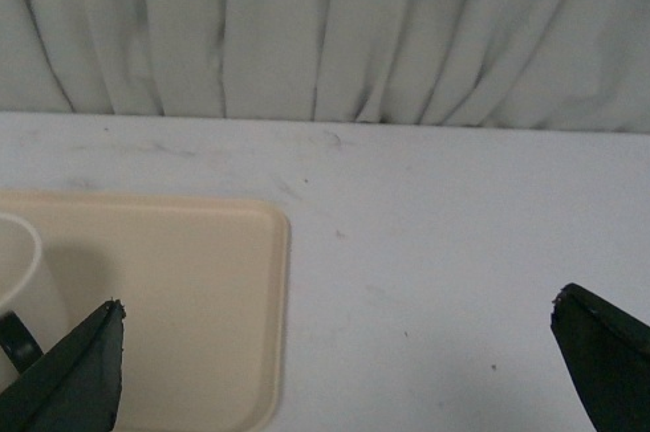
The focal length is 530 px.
[request] my fingertips and the handle: how far apart (cm)?
[reply] About 26.1 centimeters.
